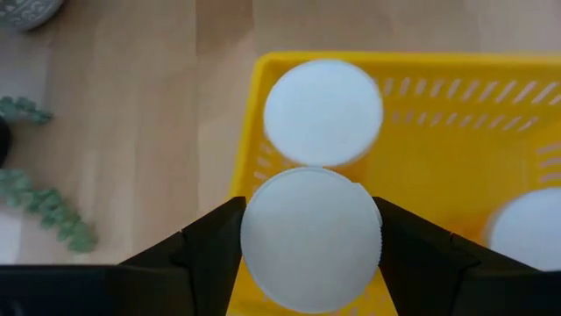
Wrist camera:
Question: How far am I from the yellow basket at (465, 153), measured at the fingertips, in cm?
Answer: 10.0 centimeters in a straight line.

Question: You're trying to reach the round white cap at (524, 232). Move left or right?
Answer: It's right for the round white cap at (524, 232).

